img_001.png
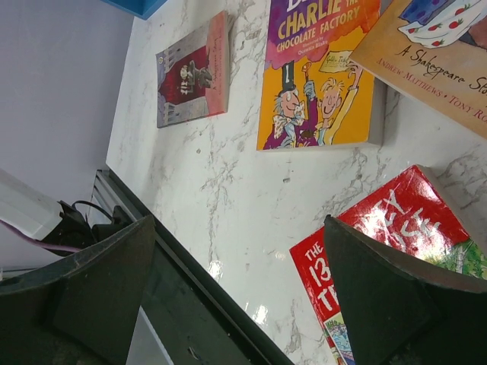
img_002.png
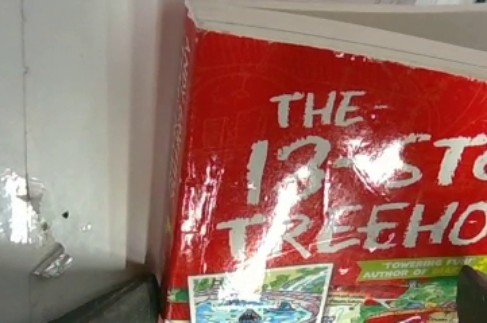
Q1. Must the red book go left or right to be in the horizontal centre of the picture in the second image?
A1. left

